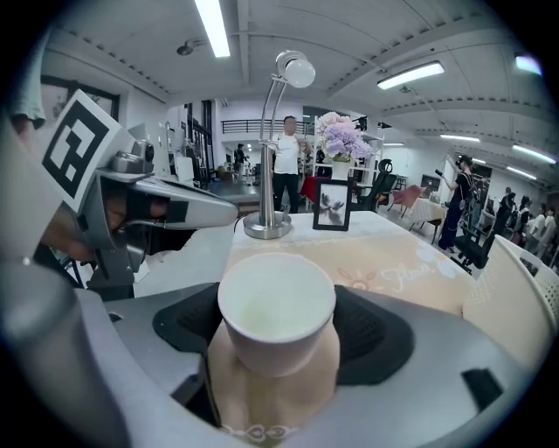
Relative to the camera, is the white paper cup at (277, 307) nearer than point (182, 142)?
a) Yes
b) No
a
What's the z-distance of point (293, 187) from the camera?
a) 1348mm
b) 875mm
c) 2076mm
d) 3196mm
c
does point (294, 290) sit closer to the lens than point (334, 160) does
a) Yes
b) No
a
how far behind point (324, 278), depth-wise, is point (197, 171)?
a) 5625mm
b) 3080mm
b
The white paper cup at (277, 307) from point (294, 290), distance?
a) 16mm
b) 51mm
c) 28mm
a
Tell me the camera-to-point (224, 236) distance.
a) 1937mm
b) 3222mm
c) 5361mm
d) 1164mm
a
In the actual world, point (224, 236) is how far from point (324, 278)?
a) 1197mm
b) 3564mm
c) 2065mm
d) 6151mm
c
